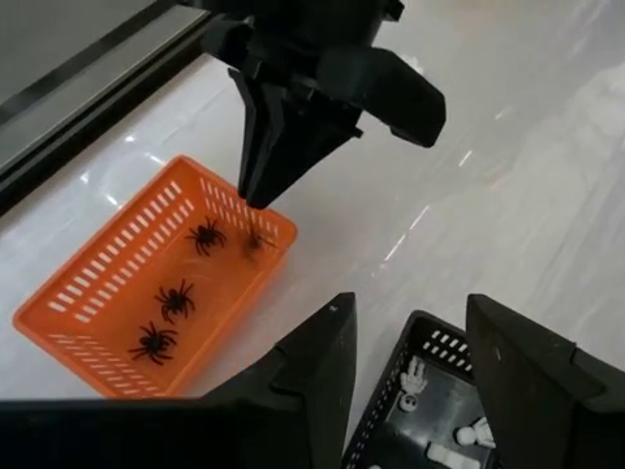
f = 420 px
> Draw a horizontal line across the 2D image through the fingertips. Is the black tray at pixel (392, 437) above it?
No.
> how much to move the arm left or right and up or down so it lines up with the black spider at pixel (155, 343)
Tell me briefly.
Correction is 17.1cm left and 12.2cm down.
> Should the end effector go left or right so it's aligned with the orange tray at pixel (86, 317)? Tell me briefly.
Left, judging by the image.
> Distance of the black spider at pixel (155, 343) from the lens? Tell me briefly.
Maybe 30.7cm.
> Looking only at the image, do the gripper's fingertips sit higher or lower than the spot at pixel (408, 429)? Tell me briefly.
The gripper's fingertips are higher in the image.
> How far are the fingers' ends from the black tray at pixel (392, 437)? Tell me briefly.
I'd put it at 21.7cm.
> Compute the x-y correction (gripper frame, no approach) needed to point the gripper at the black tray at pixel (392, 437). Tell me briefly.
Go 0.2cm right and 17.4cm down.
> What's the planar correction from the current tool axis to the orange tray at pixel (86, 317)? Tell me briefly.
You'd move 21.9cm left and 10.1cm down.
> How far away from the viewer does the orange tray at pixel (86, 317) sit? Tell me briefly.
30.1cm, roughly.
